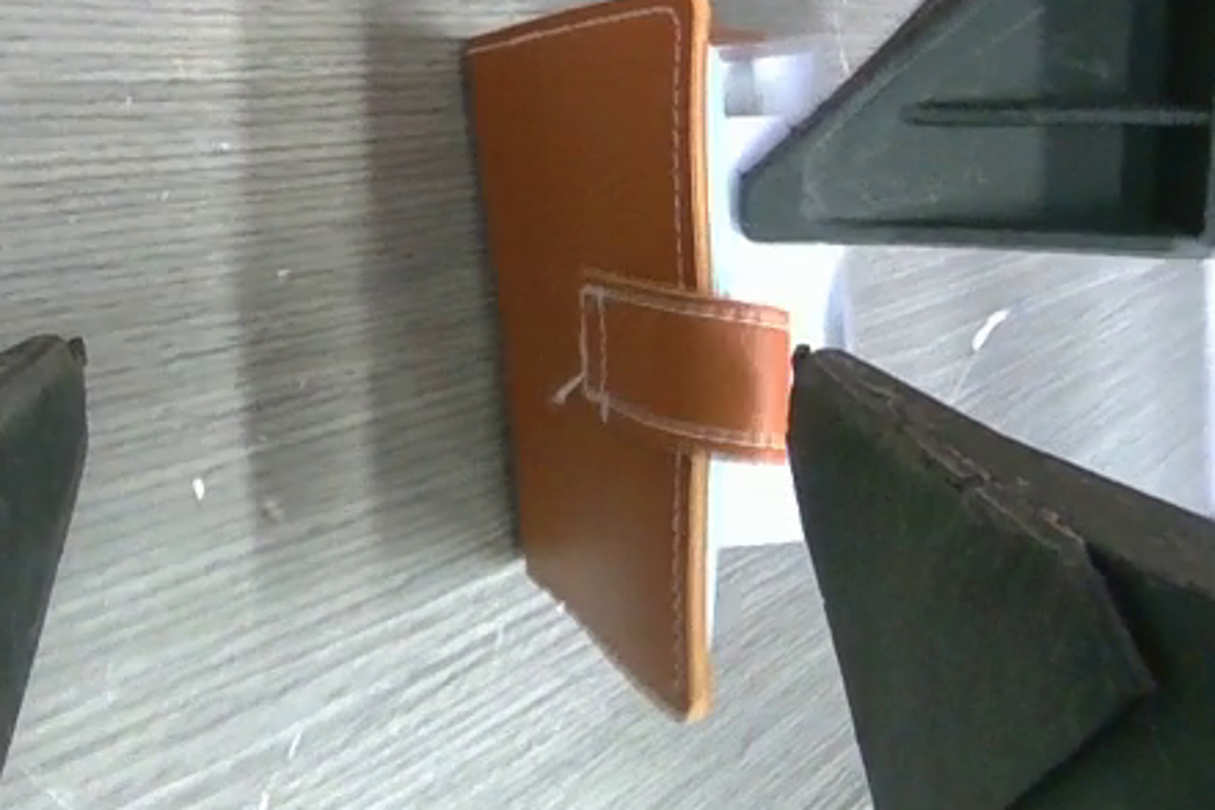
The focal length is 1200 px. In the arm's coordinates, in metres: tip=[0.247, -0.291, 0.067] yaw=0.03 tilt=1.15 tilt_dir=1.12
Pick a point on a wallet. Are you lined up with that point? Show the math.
Wallet: pixel (646, 359)
Going straight down, the gripper lands at: (197, 362)
Gap right in the picture ≈ 0.045 m
Gap up in the picture ≈ 0.001 m
Picture right, in the arm's axes = (cos(yaw), sin(yaw)) = (cos(0.03), sin(0.03)) = (1.000, 0.030)
Picture up, in the arm's axes = (-sin(yaw), cos(yaw)) = (-0.030, 1.000)
Move = gap right × picture right + gap up × picture up = 0.045 × (1.000, 0.030) + 0.001 × (-0.030, 1.000) = (0.045, 0.002) m
New position = tip + move = (0.247, -0.291) + (0.045, 0.002) = (0.292, -0.289) m
Length of the move = √(0.045² + 0.002²) = 0.045 m
Lined up (within 0.02 m)? 0.045 ≥ 0.02, so no
